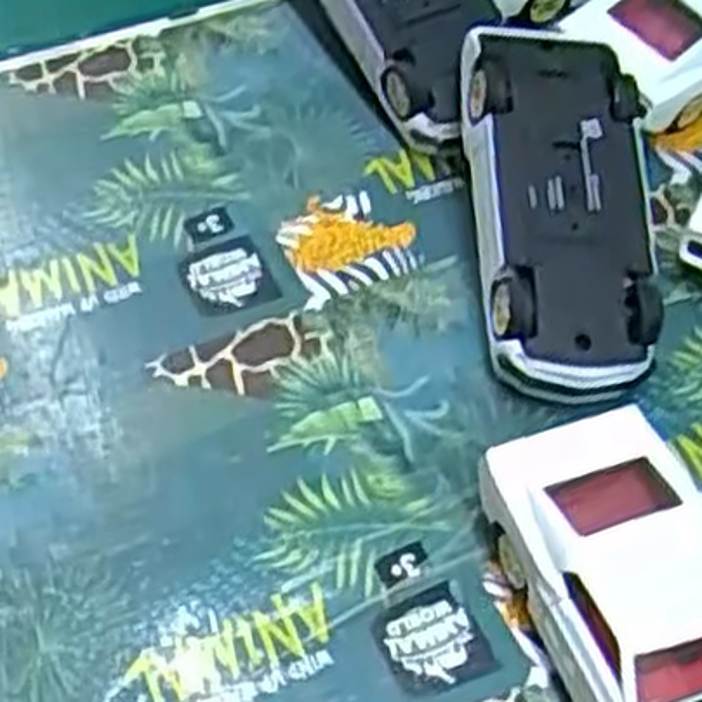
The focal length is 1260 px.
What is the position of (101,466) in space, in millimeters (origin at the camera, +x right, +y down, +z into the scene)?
(-74, 34, 370)

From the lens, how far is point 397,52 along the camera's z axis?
1.466 feet

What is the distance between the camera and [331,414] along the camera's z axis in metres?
0.39

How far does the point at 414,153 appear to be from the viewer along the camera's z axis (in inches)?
17.89

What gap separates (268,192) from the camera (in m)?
0.44

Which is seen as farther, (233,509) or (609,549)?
(233,509)

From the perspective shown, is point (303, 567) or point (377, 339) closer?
point (303, 567)

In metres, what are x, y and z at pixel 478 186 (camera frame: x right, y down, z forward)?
(0.041, -0.052, 0.411)

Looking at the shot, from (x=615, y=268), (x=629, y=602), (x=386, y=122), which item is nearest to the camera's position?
(x=629, y=602)

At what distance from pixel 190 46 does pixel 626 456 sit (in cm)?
23.6

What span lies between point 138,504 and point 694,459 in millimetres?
170

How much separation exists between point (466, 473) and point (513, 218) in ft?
0.27

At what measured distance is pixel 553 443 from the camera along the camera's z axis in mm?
354

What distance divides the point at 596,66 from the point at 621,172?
4.0 centimetres

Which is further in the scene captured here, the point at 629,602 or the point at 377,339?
the point at 377,339

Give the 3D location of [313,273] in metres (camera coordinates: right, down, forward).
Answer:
(-0.012, -0.025, 0.417)

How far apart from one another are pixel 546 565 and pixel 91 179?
0.21 meters

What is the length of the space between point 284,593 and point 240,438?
0.173ft

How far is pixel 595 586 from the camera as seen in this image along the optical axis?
327 millimetres

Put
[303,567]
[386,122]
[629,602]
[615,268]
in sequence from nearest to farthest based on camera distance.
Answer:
[629,602] < [303,567] < [615,268] < [386,122]

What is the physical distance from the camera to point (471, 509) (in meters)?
0.37

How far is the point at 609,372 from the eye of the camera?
1.288 feet

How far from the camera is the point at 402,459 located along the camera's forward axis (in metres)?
0.38
